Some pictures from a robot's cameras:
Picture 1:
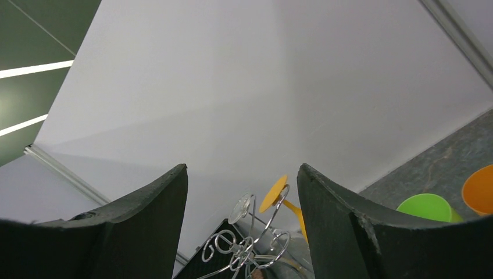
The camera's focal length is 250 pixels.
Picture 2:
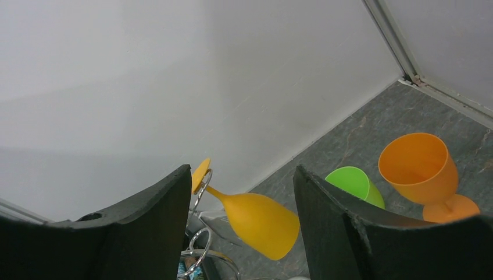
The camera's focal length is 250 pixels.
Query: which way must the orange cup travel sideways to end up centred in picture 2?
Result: left
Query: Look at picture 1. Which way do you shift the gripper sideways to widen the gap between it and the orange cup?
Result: left
